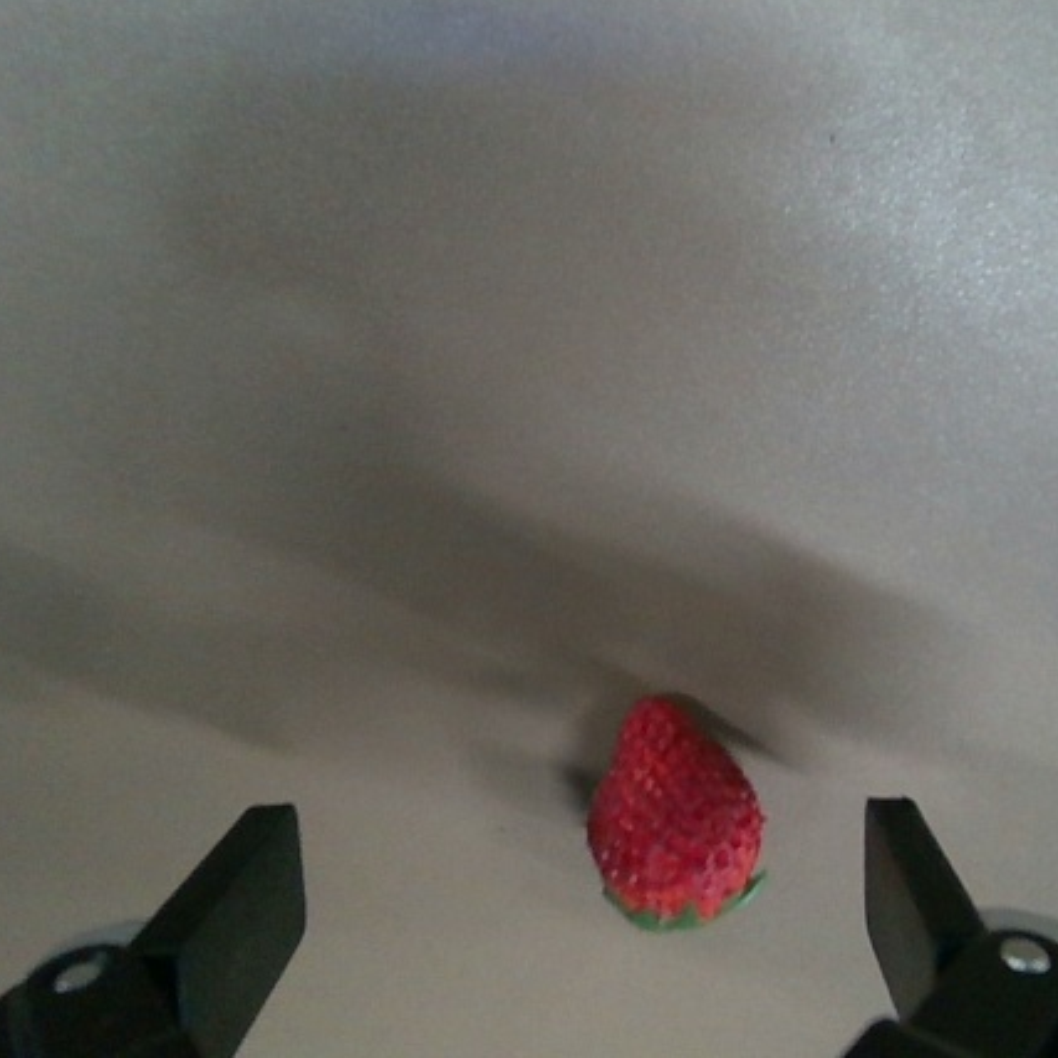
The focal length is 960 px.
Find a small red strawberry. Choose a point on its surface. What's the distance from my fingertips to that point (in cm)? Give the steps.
Where the fingertips would meet: at (584, 816), depth ~ 16.4 cm
Small red strawberry: at (677, 816), depth ~ 16.1 cm
Forward = object depth - fingertip depth = 16.1 - 16.4 = -0.3 cm
Right of the fingertips ~ 1.6 cm
Down from the fingertips ~ -0.1 cm
Straight-line distance = sqrt(forward**2 + right**2 + down**2) = sqrt((-0.3)**2 + 1.6**2 + (-0.1)**2) = 1.6 cm
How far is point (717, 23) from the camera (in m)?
0.14
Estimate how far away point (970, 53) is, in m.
0.14
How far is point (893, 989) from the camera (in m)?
0.13
